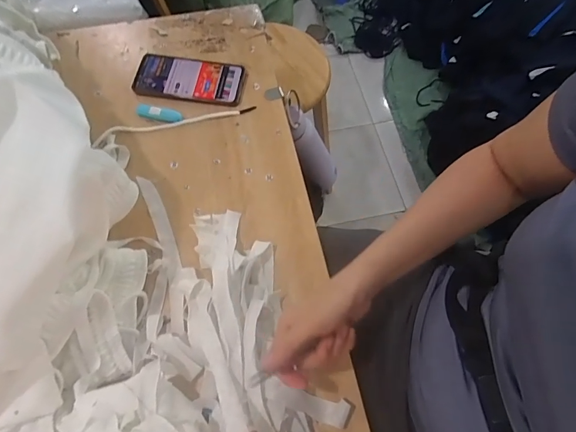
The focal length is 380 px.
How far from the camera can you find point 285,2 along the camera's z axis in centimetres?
157.4

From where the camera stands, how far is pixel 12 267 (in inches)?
12.41

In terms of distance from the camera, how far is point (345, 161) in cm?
144.2

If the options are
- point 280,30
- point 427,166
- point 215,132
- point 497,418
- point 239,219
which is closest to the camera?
point 497,418

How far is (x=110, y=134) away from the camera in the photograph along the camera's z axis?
1.820 feet

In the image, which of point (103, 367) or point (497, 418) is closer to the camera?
point (497, 418)

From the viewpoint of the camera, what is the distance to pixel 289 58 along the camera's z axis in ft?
2.90

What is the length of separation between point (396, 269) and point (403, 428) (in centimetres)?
19.3

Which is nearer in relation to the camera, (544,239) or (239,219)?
(544,239)

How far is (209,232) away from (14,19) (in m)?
0.38

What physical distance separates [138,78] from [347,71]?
1194 mm

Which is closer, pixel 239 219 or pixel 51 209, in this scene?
pixel 51 209

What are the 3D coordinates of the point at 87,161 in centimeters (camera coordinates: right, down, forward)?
(-20.4, -5.5, 39.5)

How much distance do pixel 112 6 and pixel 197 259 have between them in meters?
0.51

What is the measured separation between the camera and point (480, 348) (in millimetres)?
348

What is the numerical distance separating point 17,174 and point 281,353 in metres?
0.28

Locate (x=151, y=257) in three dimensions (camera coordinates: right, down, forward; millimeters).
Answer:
(-172, 53, 488)

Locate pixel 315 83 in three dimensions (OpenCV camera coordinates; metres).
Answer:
(0.061, -0.298, 0.864)

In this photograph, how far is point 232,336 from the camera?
0.41 m

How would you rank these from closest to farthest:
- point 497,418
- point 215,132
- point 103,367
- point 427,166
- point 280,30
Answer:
1. point 497,418
2. point 103,367
3. point 215,132
4. point 280,30
5. point 427,166

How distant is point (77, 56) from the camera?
24.93 inches

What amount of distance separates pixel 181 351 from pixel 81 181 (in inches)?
8.32

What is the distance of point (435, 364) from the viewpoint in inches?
14.05
